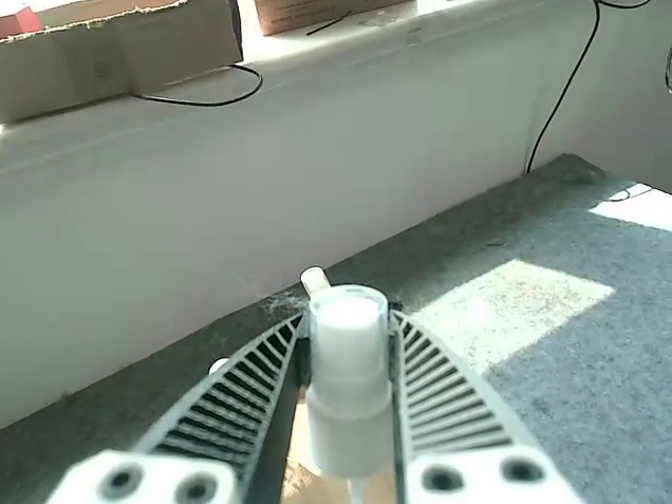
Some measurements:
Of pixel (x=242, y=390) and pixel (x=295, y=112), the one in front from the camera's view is pixel (x=242, y=390).
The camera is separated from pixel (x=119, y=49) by 323 mm.
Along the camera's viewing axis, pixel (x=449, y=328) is 486 mm out.
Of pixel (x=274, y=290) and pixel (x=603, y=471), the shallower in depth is pixel (x=603, y=471).
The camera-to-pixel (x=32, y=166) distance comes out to 367 mm.
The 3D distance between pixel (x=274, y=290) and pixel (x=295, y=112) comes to 207 mm.
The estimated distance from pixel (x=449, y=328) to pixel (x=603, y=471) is 177 mm.
